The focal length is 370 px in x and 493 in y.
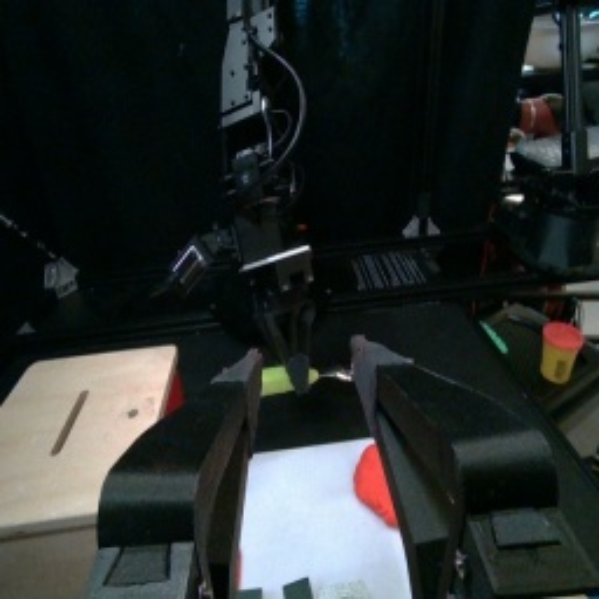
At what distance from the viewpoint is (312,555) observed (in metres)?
0.33

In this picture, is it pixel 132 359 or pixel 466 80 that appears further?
pixel 466 80

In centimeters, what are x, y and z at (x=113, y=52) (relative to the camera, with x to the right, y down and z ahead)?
(-29.7, -29.8, 57.5)

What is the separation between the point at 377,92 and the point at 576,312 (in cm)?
68.2

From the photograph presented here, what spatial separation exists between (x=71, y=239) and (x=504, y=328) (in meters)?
0.97

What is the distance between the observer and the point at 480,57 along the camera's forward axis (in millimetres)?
729

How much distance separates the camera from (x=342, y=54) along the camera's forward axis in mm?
675

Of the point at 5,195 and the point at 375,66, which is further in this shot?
the point at 375,66

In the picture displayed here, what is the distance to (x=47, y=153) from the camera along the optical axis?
609mm

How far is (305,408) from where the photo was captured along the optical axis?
1.498 feet

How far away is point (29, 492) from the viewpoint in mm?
251

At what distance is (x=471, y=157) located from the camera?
783mm

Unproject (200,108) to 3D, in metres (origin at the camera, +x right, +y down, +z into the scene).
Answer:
(-0.173, -0.251, 0.628)

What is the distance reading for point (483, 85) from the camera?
2.445 feet

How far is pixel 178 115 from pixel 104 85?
11.8 centimetres

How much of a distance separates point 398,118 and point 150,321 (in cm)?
55.6

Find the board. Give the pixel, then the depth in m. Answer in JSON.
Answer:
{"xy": [293, 492], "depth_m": 0.374}

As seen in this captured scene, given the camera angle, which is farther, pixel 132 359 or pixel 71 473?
pixel 132 359
